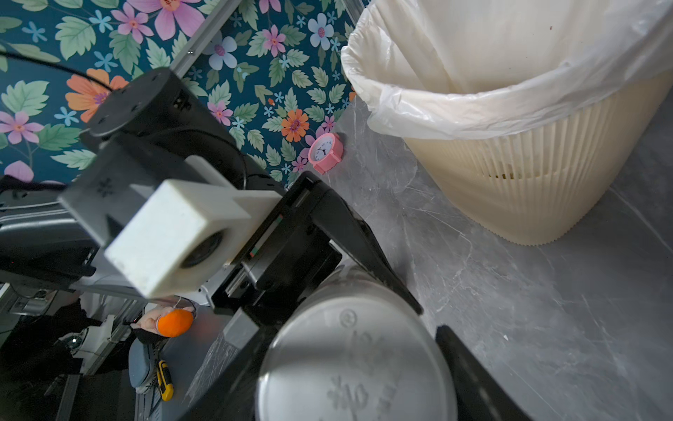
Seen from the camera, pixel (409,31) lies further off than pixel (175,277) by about 21 cm.
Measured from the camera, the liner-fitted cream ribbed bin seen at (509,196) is 23 cm away.
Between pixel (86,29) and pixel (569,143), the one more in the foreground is pixel (569,143).
